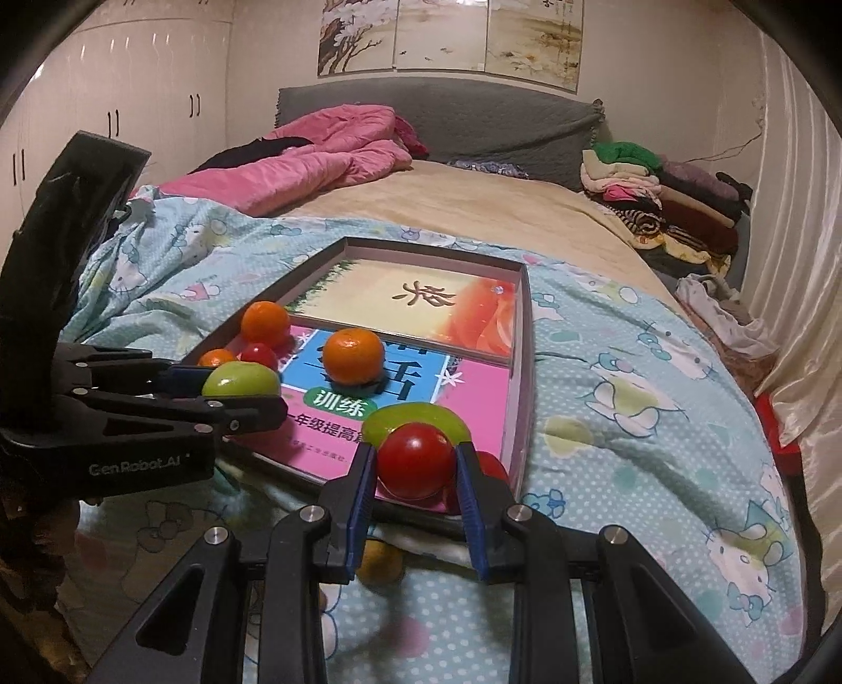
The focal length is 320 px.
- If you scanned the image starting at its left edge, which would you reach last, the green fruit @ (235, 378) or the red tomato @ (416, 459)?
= the red tomato
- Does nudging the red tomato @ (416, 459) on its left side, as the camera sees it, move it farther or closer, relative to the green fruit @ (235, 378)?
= farther
